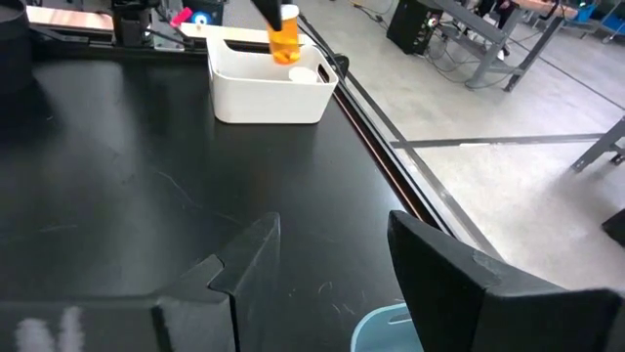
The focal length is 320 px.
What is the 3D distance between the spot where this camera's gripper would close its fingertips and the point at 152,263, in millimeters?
266

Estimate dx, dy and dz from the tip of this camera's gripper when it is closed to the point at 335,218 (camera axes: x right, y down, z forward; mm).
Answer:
(22, 37, 296)

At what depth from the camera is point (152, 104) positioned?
0.482m

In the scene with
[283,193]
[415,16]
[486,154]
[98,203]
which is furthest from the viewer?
[415,16]

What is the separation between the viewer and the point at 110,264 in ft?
0.976

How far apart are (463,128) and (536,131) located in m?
0.807

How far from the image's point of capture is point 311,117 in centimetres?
52.9

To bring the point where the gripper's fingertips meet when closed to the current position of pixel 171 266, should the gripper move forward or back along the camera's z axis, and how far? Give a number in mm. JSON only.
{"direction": "forward", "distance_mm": 201}

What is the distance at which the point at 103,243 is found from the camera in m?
0.310

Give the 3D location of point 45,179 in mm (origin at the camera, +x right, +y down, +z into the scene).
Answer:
(-290, 5, 346)

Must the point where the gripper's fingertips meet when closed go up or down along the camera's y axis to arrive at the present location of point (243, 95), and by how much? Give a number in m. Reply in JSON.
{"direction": "up", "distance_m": 0.133}

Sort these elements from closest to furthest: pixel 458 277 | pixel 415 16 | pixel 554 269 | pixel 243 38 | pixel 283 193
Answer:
pixel 458 277, pixel 283 193, pixel 243 38, pixel 554 269, pixel 415 16

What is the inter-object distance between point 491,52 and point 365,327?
3343 mm

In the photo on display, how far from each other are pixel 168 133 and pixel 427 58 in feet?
11.803

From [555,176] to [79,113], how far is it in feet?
9.222

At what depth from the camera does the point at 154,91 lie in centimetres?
50.7

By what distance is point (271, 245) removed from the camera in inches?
3.43

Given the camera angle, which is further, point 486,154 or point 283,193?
point 486,154

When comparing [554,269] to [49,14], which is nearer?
[49,14]

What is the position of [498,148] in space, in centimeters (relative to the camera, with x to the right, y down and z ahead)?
(143.3, -20.4, 240.4)

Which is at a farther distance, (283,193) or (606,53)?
(606,53)

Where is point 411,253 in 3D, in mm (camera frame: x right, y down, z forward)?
(28, 22, 88)

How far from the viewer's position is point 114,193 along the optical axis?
13.93 inches

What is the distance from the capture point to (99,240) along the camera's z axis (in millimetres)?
312

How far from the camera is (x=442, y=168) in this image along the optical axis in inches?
80.51

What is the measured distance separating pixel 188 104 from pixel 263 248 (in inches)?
18.90

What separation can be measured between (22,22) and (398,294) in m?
0.563
